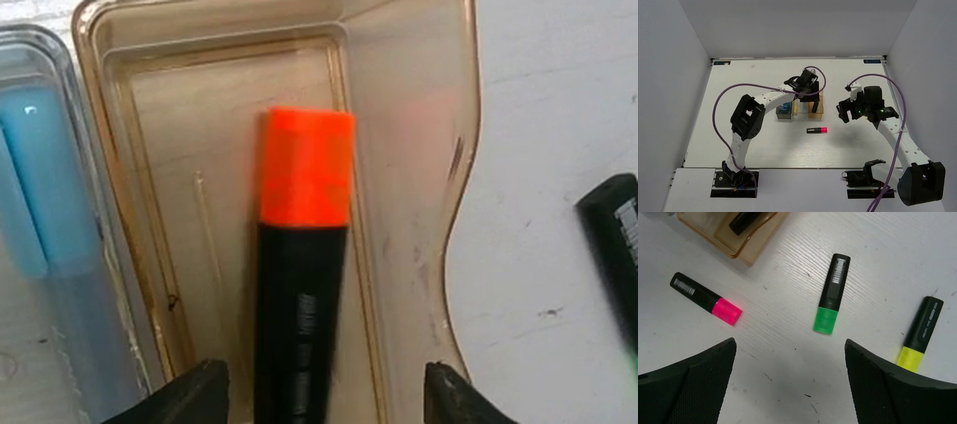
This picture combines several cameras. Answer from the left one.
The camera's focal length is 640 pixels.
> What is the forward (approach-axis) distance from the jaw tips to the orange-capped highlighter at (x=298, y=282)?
3.6 centimeters
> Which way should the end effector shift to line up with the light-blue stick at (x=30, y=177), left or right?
left
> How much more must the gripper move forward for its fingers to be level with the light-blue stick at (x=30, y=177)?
3.6 centimeters
